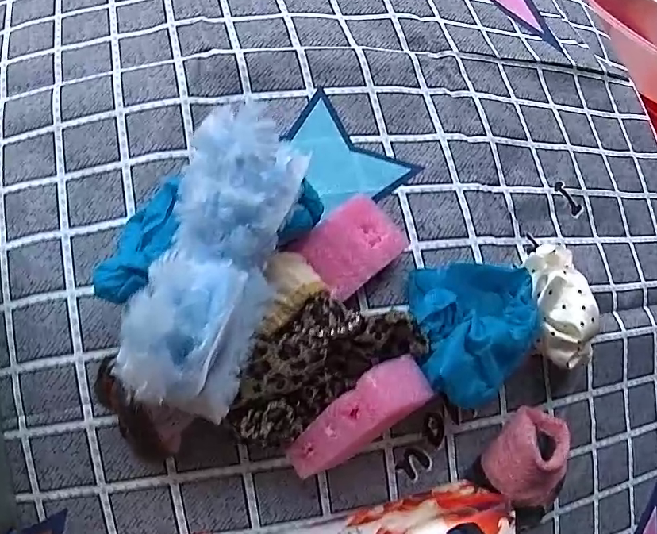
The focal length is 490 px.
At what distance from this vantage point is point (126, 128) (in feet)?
0.946

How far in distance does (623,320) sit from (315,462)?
27.5 centimetres

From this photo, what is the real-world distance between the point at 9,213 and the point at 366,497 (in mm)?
283

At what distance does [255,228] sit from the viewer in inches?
7.84

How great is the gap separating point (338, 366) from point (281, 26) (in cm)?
25.4

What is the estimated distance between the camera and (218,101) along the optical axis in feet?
1.014

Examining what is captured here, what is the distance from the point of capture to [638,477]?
1.024 ft

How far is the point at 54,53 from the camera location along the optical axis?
0.295 m

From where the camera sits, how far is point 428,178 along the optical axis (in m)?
0.325

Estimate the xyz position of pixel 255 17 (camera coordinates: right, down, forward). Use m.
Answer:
(-0.044, -0.193, 0.333)

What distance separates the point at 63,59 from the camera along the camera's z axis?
0.295 m

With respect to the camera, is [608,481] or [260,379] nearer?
[260,379]

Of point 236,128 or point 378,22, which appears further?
point 378,22

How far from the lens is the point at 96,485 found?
231 millimetres

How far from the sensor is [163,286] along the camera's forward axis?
0.177m

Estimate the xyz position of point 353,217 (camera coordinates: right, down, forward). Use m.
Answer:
(0.015, -0.029, 0.284)

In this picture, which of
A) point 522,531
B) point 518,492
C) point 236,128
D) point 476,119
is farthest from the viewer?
point 476,119

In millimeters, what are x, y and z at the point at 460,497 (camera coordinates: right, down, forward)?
(79, 123, 245)

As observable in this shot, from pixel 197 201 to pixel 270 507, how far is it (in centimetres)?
17.5

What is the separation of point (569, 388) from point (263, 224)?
0.249 metres

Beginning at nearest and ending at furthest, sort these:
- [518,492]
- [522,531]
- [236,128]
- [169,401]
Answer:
1. [169,401]
2. [236,128]
3. [518,492]
4. [522,531]

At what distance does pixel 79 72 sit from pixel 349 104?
18.8 centimetres

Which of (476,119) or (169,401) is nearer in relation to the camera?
(169,401)
